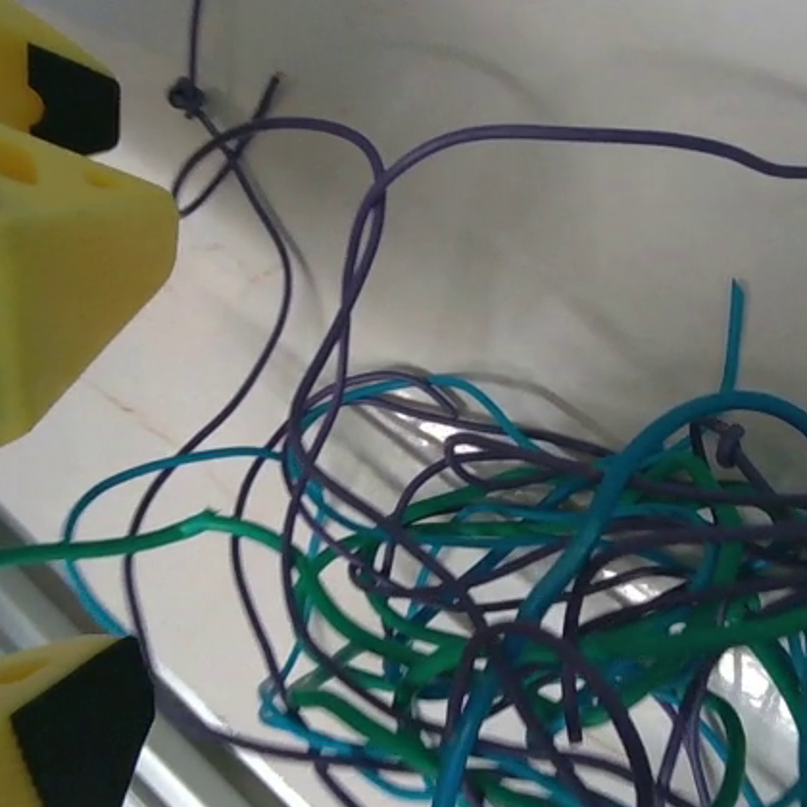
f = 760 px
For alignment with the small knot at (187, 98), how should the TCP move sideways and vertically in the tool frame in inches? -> left 2.9 and up 2.3
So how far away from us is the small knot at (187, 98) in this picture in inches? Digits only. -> 6.6
